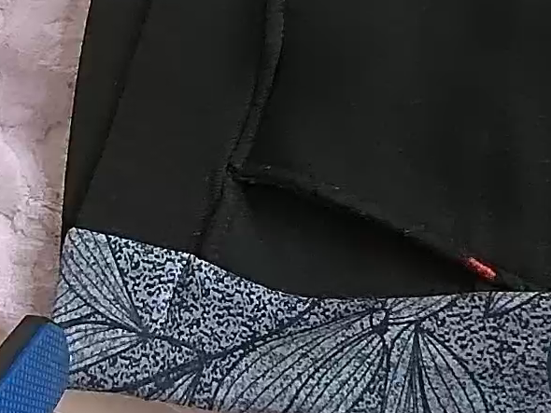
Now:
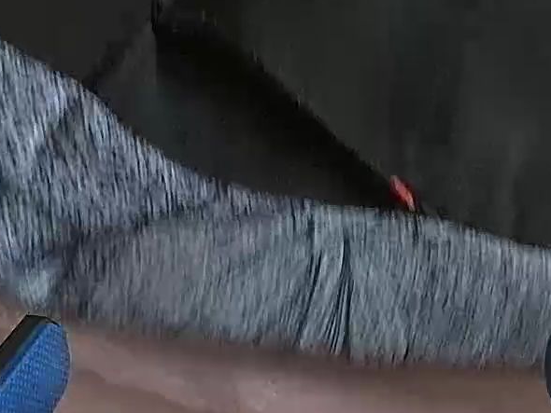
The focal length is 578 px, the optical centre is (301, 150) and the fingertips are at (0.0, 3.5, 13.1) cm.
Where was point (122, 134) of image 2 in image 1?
[227, 277]
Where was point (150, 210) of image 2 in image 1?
[257, 329]
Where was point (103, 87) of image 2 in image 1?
[205, 249]
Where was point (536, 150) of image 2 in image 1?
out of view
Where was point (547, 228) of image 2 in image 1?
out of view
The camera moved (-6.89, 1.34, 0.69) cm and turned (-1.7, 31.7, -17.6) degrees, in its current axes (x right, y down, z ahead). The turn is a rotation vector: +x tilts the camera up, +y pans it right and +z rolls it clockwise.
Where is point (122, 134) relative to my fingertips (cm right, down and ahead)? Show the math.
In image 1: (227, 277)
Lens distortion: small
Without the rotation = (227, 277) rotated by (1.7, -31.7, 17.6) degrees = (-208, 198)
Shift in x = -208 - 122 = -330 px
Pixels from centre = -208 - 301 = -509 px
Depth = (focal length * move right - pixels from centre * move ahead) / shift = (578 * (-6.89) - (-509) * 0.69) / (-330) = (-3982.42 - (-351.21)) / (-330) = -3631.21 / (-330) = 11.0 cm
Right of the camera = (x - centre x) * depth / focal length = (122 - 301) * 11.0 / 578 = -3.4 cm
Down from the camera = (y - centre y) * depth / focal length = (134 - 150) * 11.0 / 578 = -0.3 cm
From the fingertips = (right, down, depth) - fingertips = (-3.4, -0.3, 11.0) - (0.0, 3.5, 13.1) = (-3.4, -3.8, -2.1) cm
Between the fingers? no
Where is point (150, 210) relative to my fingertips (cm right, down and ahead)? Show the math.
In image 1: (257, 329)
Lens distortion: small
Without the rotation = (257, 329) rotated by (1.7, -31.7, 17.6) degrees = (-183, 269)
Shift in x = -183 - 150 = -333 px
Pixels from centre = -183 - 301 = -484 px
Depth = (focal length * move right - pixels from centre * move ahead) / shift = (578 * (-6.89) - (-484) * 0.69) / (-333) = (-3982.42 - (-333.96)) / (-333) = -3648.46 / (-333) = 11.0 cm
Right of the camera = (x - centre x) * depth / focal length = (150 - 301) * 11.0 / 578 = -2.9 cm
Down from the camera = (y - centre y) * depth / focal length = (210 - 150) * 11.0 / 578 = 1.1 cm
From the fingertips = (right, down, depth) - fingertips = (-2.9, 1.1, 11.0) - (0.0, 3.5, 13.1) = (-2.9, -2.4, -2.1) cm
Between the fingers? no
